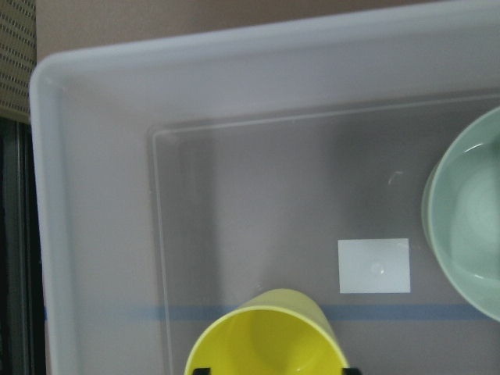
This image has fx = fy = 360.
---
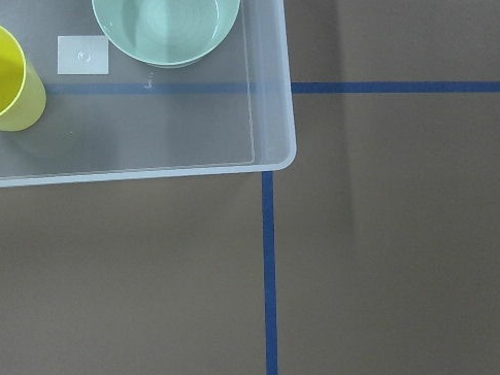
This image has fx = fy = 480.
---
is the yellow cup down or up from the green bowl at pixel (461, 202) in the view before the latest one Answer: Down
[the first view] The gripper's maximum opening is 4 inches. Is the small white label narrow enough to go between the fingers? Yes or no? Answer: Yes
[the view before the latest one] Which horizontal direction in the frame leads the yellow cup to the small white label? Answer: Right
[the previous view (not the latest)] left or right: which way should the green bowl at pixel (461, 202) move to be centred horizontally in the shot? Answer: Left
